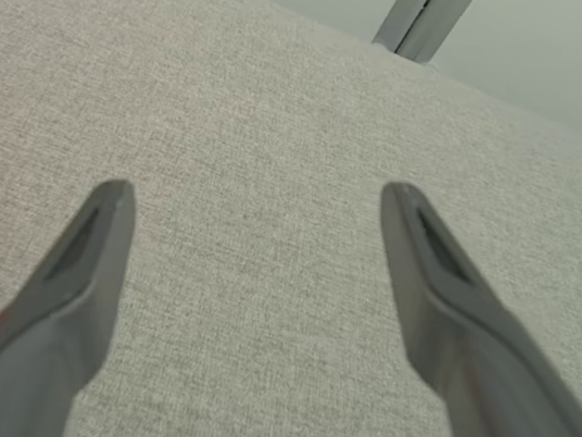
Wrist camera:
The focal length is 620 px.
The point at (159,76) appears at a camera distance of 28.4 cm.
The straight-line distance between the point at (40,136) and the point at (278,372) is 12.6 cm.
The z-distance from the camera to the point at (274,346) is 21.5 cm.
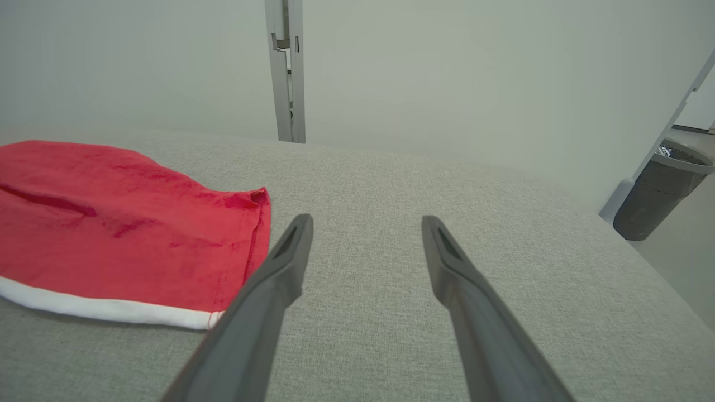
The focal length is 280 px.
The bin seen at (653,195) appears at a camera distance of 81.6 cm.
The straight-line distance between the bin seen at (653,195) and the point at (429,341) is 107.5 cm.
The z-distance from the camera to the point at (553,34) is 60.1 cm.
